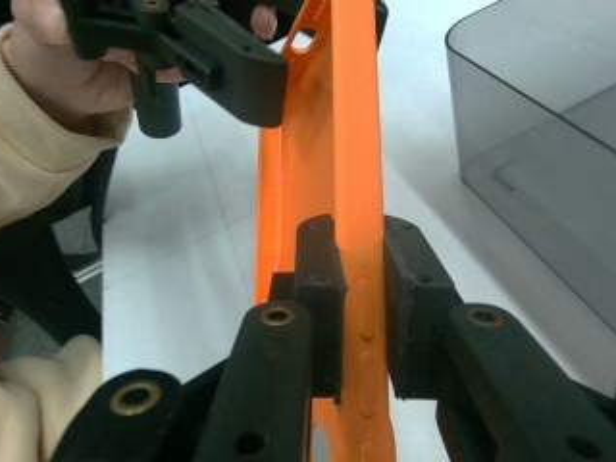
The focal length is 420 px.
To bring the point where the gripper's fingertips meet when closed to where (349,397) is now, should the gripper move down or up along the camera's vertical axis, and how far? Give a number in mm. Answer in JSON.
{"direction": "down", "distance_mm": 27}

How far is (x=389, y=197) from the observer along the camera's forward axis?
28.8 centimetres

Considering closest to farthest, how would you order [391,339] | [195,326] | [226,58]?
[391,339]
[226,58]
[195,326]

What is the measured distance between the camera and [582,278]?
0.194 meters

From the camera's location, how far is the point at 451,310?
0.071m

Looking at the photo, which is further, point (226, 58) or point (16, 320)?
point (16, 320)

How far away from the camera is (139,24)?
0.124m

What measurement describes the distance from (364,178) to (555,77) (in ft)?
0.776

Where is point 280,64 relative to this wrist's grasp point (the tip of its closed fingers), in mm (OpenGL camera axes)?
(-19, 51, 0)

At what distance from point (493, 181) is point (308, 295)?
190 millimetres

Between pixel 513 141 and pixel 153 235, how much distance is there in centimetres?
27.4

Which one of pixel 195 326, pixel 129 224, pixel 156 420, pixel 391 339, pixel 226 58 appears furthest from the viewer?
pixel 129 224

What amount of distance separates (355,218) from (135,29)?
0.289ft

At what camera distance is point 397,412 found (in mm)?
202

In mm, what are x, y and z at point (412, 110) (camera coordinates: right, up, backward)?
(85, 97, -336)

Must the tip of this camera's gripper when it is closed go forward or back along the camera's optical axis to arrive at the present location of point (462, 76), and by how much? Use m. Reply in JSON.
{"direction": "forward", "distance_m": 0.089}

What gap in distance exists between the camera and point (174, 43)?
0.123 m

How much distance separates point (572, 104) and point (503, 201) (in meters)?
0.112

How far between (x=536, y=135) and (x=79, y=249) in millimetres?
1589

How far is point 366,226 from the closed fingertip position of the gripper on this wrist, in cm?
2.1

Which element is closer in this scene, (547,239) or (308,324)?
(308,324)

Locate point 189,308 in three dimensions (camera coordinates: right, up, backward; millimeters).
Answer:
(-80, -53, -285)

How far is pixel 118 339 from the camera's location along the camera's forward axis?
0.289m

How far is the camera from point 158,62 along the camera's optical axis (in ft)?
0.454

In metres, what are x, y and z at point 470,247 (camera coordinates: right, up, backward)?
(0.096, -0.010, -0.244)

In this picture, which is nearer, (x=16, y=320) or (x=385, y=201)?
(x=385, y=201)

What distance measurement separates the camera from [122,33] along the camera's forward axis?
124mm
